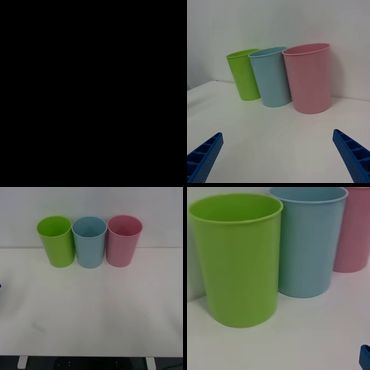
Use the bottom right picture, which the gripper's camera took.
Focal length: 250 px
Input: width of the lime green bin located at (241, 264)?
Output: 14.3 centimeters
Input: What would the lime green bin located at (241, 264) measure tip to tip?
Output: 26.8 centimeters
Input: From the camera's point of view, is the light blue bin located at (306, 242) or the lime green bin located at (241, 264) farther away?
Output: The light blue bin
